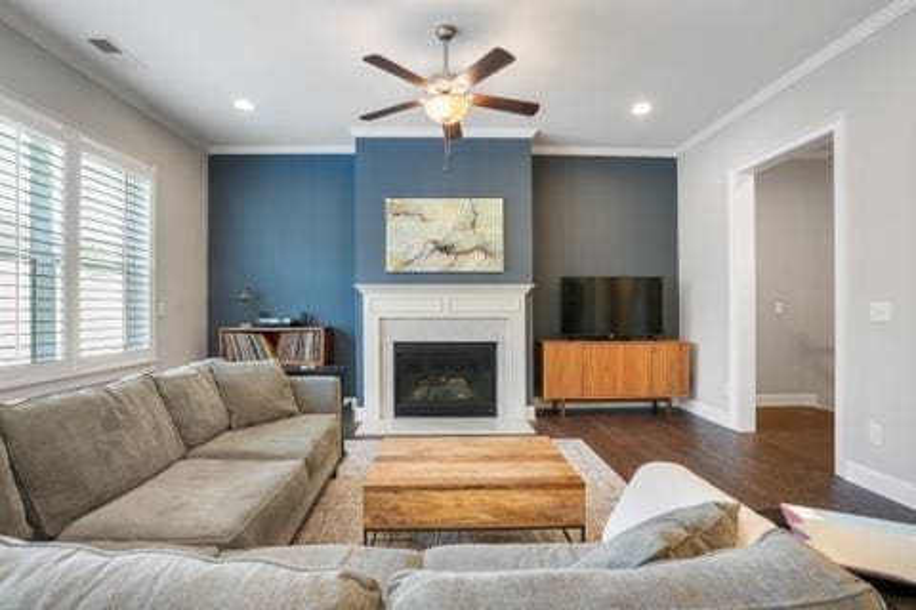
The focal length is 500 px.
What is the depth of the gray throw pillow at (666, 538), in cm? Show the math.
Opposite edges: (573, 565), (739, 527)
True size ≈ 32.1 cm
Apparent size = √((739 − 573)² + (565 − 527)²) = 170 px
Distance from the camera = focal length × true size / apparent size = 500 × 32.1 / 170 = 94.4 cm
